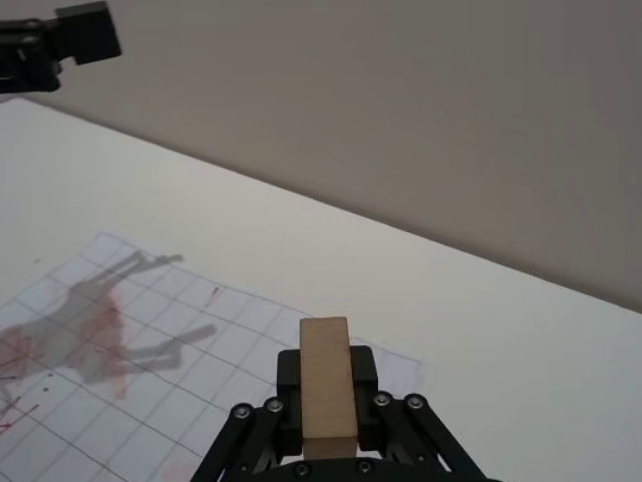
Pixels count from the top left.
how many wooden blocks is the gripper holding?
it's holding one wooden block.

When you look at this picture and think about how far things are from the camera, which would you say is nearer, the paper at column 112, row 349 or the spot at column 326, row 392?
spot at column 326, row 392

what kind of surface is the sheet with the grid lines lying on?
it's lying on a plain white, flat surface like a tabletop.

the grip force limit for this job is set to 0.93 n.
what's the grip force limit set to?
the grip force limit is 0.93 n.

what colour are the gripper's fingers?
the gripper's fingers are black.

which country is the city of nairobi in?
nairobi is in kenya.

